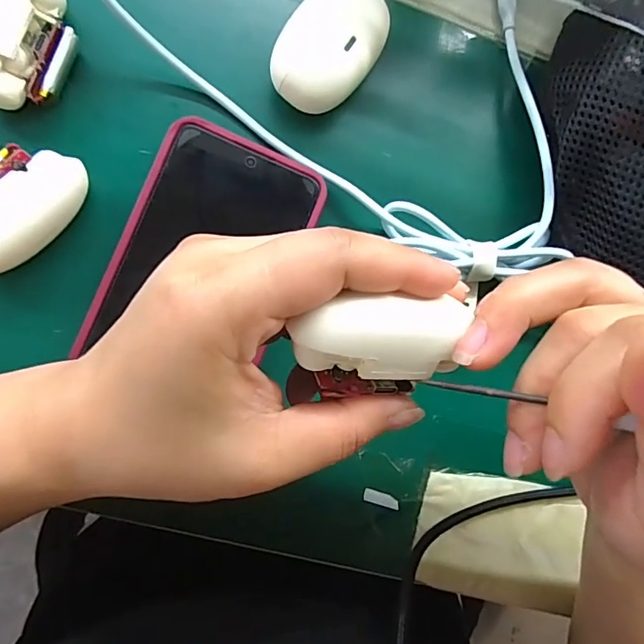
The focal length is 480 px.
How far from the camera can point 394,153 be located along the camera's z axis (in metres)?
0.26

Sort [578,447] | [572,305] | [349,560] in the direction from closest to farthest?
[578,447] < [572,305] < [349,560]

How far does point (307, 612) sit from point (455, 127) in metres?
0.26

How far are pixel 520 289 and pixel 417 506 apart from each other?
15.8 cm

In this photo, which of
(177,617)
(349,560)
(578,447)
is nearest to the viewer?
(578,447)

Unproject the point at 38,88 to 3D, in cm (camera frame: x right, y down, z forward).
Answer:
(-12.7, -10.5, 22.1)

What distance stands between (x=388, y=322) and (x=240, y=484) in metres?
0.06

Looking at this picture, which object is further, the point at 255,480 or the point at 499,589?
the point at 499,589

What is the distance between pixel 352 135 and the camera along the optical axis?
0.26 metres

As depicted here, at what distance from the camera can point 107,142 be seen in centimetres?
24.2

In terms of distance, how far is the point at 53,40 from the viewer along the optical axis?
0.713 ft

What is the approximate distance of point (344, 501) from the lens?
0.26 meters

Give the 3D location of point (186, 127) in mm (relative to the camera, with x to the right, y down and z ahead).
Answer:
(-64, -92, 230)

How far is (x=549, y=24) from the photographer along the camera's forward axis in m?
0.27

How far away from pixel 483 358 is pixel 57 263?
208 millimetres

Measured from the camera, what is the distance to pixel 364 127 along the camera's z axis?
259mm

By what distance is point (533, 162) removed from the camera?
0.816ft

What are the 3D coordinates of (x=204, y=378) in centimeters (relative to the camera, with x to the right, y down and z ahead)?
(-3.1, 1.5, 12.8)

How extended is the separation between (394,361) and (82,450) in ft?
0.31

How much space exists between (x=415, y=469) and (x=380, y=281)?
0.515 feet

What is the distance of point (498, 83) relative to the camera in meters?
0.26

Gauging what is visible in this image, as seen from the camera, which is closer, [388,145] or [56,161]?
[56,161]
